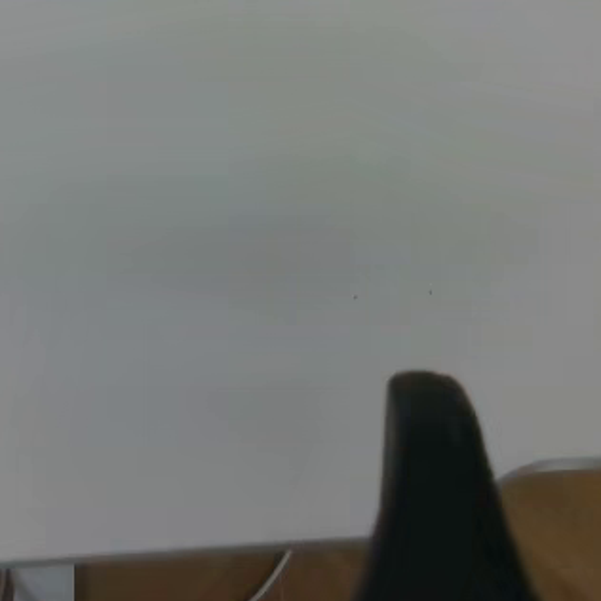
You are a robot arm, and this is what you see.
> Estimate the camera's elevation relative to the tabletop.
Approx. 46.1 cm
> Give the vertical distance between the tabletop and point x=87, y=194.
Approx. 0.0 cm
